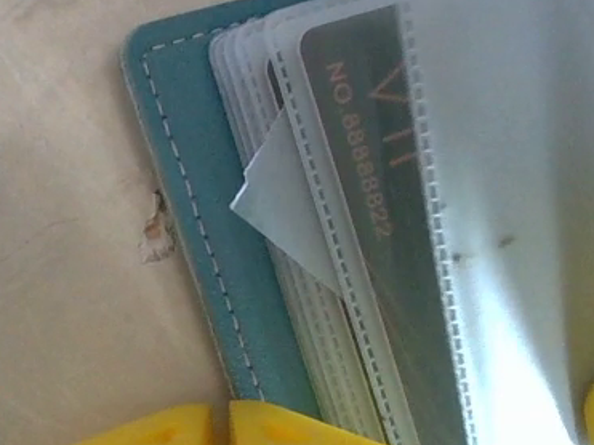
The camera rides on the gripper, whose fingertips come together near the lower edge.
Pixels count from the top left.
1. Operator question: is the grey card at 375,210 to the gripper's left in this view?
nope
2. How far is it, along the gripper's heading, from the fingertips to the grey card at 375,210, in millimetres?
7 mm
